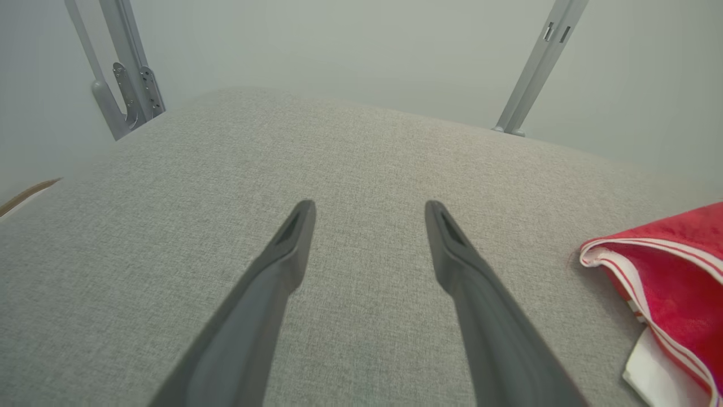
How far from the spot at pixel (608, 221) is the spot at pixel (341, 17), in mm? ~576 mm
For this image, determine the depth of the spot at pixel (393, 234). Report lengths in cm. ~22 cm
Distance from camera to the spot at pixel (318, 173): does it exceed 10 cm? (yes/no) yes
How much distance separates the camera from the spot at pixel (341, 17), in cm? ~57 cm
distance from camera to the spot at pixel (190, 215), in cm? ~21 cm
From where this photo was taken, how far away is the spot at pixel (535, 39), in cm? ~55 cm
